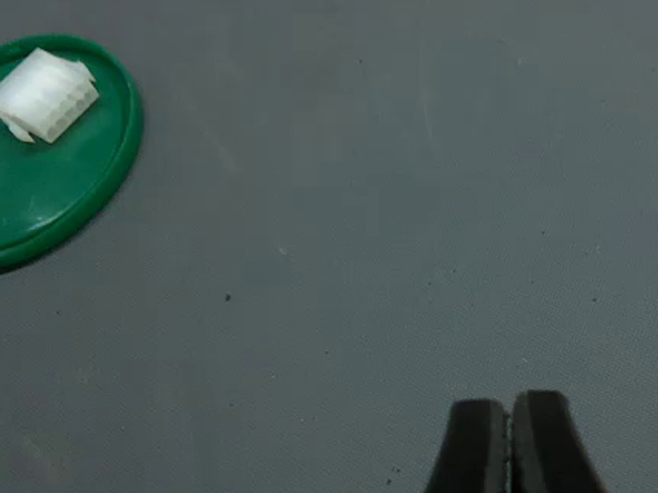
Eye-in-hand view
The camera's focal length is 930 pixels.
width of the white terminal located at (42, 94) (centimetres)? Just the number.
3.0
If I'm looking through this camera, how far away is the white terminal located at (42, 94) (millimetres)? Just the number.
301
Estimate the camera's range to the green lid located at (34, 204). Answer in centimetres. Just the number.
29.4
